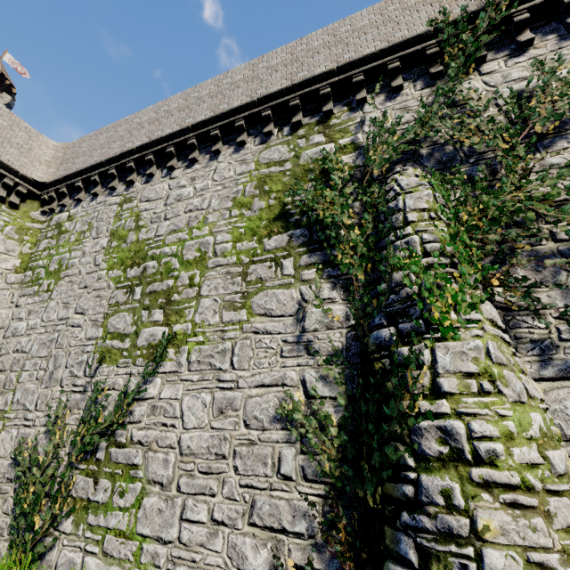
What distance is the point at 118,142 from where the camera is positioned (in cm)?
1219

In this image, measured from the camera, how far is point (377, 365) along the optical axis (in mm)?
5070

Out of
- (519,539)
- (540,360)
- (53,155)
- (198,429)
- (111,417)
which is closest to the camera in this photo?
(519,539)

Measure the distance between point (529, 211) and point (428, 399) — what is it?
13.1 ft

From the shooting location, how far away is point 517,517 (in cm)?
341

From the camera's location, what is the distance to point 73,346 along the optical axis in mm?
9039

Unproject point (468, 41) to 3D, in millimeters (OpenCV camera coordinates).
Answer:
(4774, -6323, 7398)

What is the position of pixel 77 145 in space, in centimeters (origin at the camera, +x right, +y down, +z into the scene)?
(-988, -665, 1360)

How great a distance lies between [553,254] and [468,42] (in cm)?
613

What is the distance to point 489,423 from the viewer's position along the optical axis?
3822mm

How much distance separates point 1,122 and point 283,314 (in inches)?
606

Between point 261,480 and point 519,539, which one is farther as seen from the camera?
point 261,480

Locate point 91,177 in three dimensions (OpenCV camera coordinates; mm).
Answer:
(-8342, -4622, 12273)

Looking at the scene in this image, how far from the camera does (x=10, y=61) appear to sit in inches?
1953

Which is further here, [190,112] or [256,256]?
[190,112]

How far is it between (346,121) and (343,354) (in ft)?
22.3

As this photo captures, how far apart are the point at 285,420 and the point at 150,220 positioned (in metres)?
8.14

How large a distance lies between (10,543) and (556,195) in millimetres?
14104

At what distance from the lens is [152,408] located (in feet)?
23.3

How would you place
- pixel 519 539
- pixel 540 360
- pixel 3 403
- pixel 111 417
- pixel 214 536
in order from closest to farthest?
pixel 519 539
pixel 540 360
pixel 214 536
pixel 111 417
pixel 3 403

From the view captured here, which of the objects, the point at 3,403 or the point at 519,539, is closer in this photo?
the point at 519,539

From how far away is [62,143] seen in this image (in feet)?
46.3

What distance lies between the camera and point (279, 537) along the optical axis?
5113 mm
